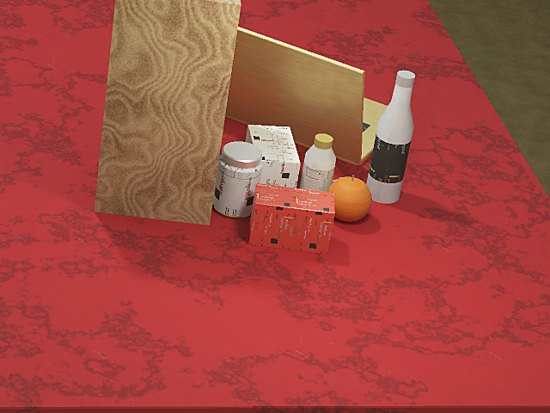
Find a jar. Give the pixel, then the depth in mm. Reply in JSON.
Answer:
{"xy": [237, 179], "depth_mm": 2704}

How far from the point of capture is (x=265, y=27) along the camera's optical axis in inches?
134.13

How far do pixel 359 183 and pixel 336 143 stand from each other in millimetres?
197

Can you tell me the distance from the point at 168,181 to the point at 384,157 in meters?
0.383

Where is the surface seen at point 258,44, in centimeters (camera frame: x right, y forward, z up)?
(-2.9, 287.5, 27.7)

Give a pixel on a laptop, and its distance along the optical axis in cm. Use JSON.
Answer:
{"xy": [302, 95], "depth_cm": 290.8}

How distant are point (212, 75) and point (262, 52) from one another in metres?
0.317

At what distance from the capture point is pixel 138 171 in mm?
2667

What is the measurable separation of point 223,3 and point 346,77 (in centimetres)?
37.0

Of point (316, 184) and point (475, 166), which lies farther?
point (475, 166)

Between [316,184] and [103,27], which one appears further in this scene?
[103,27]

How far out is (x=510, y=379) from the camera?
8.090 feet

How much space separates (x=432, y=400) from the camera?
2.395 metres

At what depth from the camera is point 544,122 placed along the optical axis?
16.267ft

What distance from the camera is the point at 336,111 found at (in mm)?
2891

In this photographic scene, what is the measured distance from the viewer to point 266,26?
3.415 metres

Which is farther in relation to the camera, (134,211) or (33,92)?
(33,92)

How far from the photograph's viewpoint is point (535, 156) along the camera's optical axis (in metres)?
4.766

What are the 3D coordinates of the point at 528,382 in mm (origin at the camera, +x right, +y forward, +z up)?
(372, 2467, -258)
